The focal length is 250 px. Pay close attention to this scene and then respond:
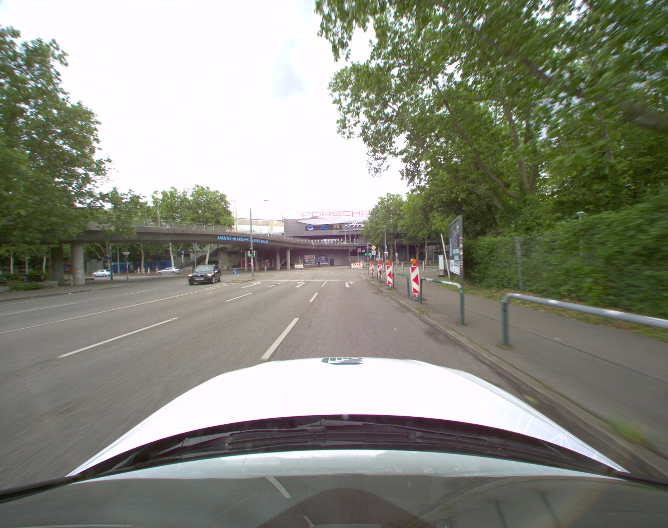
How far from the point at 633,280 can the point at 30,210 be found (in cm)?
2455

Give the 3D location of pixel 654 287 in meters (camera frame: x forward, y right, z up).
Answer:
(4.97, 6.29, -0.50)

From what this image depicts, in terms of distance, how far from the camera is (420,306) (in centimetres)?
780

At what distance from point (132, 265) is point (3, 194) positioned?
67.3 metres

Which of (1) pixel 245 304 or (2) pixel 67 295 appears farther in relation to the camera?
(2) pixel 67 295

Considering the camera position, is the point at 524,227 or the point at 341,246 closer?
the point at 524,227

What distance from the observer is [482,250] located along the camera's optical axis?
10910mm

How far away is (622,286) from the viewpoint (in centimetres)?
554

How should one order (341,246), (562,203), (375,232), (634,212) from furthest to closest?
(341,246), (375,232), (562,203), (634,212)

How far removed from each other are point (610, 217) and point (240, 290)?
14.7 metres

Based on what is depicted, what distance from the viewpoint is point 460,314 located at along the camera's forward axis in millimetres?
5605

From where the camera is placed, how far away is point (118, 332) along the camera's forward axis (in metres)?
5.63

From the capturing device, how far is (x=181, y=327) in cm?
609

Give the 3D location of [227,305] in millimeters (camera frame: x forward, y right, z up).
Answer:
(9254, -4103, -1569)

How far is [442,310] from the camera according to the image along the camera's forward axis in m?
7.13

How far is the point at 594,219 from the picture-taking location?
243 inches

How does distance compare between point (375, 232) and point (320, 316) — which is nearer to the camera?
point (320, 316)

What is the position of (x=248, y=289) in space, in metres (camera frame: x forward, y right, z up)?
(14.96, -5.40, -1.59)

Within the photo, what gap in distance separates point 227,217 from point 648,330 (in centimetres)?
7109

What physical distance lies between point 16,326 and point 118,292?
1191 cm

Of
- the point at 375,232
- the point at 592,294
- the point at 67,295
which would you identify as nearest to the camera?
the point at 592,294

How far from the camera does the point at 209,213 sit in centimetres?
5620

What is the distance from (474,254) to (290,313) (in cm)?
916
